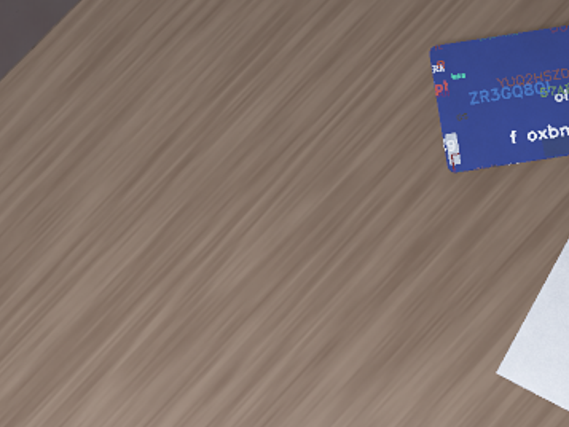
**So how far away from us is the spot at pixel [85, 174] in this picture?**
The distance from the camera to the spot at pixel [85, 174] is 86.1 cm.

**What's the depth to the card at pixel [545, 94]?**
The camera sees the card at pixel [545, 94] at a depth of 85.0 cm.

**i need the depth for the spot at pixel [464, 164]**
The picture puts the spot at pixel [464, 164] at a depth of 84.5 cm.

**what depth is the spot at pixel [150, 242] at**
The camera depth at the spot at pixel [150, 242] is 85.0 cm.

**Find the distance between the spot at pixel [542, 94] and the spot at pixel [365, 242].**
Between the spot at pixel [542, 94] and the spot at pixel [365, 242], the distance is 9.2 cm.

**camera to the spot at pixel [19, 322] distance pls**
The z-distance from the camera to the spot at pixel [19, 322] is 84.5 cm.

